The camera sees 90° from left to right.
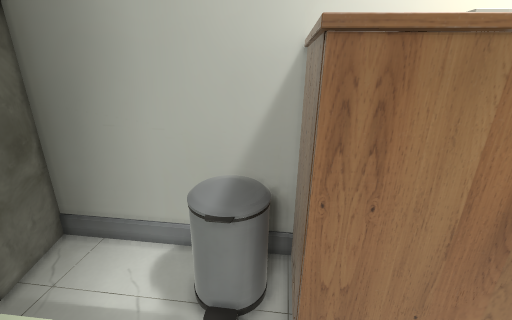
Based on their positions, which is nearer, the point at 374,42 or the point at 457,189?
the point at 374,42

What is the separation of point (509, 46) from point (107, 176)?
3.935 feet

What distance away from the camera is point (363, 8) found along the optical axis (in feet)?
2.434

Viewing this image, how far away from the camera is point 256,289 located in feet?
2.600

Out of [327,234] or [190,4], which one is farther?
[190,4]

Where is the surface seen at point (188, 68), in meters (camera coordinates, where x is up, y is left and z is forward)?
(0.304, 0.225, 0.855)

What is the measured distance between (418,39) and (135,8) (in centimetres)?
80.9

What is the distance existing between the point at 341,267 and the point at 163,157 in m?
0.723

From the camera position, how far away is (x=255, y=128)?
2.948ft

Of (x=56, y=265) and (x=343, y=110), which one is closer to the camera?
(x=343, y=110)

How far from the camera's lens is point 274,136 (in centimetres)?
90.0

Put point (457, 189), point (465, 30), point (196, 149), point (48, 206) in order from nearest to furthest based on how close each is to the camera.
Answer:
point (465, 30) < point (457, 189) < point (196, 149) < point (48, 206)

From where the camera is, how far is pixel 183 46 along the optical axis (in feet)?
2.735

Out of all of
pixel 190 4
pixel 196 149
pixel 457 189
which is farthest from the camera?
pixel 196 149

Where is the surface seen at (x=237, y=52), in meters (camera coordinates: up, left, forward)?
(0.343, 0.059, 0.821)

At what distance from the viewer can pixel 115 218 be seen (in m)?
1.096

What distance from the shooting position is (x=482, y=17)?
0.372m

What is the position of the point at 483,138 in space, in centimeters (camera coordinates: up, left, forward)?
(3.7, -38.8, 43.8)

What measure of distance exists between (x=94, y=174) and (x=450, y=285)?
1.192m

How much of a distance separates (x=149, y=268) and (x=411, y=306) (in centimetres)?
84.7

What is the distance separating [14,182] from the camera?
34.88 inches

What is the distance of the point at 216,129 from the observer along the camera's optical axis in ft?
3.005

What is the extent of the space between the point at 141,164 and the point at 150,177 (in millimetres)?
61
